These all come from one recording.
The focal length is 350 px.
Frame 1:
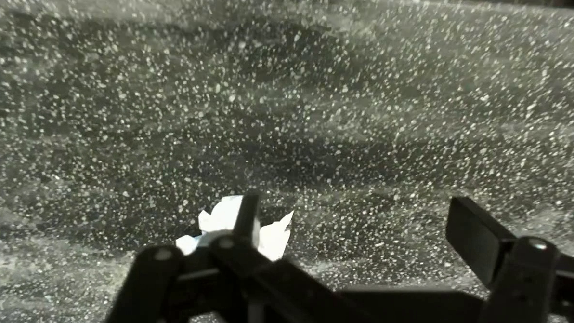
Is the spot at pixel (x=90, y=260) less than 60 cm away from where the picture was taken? yes
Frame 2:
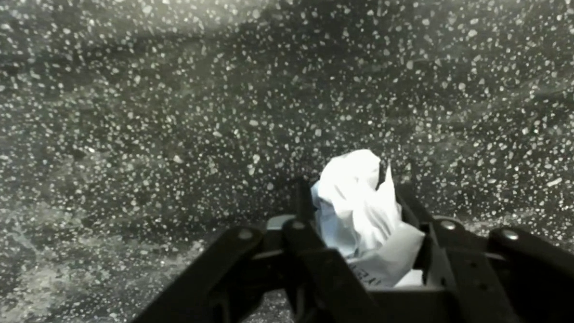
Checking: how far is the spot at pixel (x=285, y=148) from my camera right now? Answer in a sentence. In camera coordinates, the spot at pixel (x=285, y=148) has a depth of 17.4 cm.
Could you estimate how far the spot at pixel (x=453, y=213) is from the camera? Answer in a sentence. The camera's distance to the spot at pixel (x=453, y=213) comes out to 18.6 cm.
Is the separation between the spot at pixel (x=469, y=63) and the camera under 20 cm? yes
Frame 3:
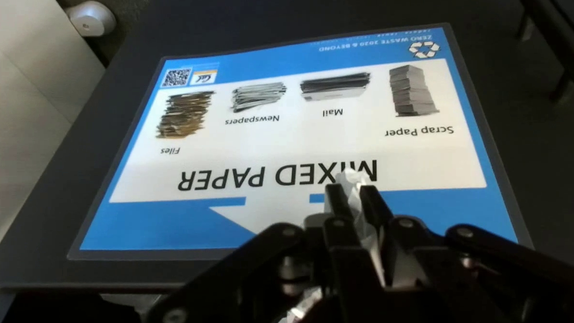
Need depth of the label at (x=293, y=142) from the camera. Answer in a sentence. The label at (x=293, y=142) has a depth from the camera of 27.1 cm.
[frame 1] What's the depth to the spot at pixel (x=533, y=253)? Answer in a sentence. The depth of the spot at pixel (x=533, y=253) is 11.0 cm.
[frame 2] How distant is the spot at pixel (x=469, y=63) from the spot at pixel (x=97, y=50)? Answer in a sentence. The 3D distance between the spot at pixel (x=97, y=50) and the spot at pixel (x=469, y=63) comes to 16.5 cm.
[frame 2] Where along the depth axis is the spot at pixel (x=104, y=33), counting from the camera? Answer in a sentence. The depth at the spot at pixel (x=104, y=33) is 15.5 cm.
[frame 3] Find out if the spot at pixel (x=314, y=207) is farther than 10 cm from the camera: yes
